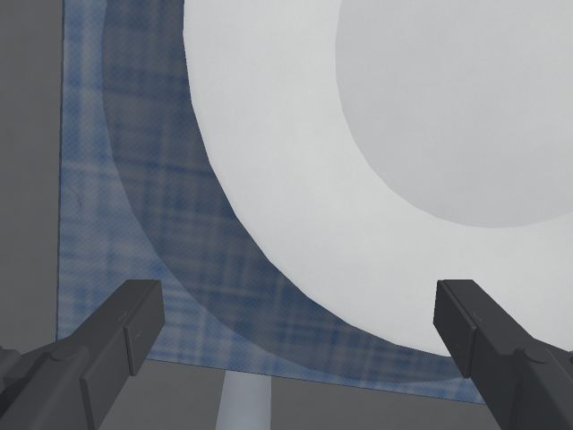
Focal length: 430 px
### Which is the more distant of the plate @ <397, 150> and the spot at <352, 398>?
It would be the spot at <352, 398>.

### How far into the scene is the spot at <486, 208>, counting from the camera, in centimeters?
Around 19 cm.

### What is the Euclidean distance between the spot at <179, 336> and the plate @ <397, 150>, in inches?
Roughly 5 in.

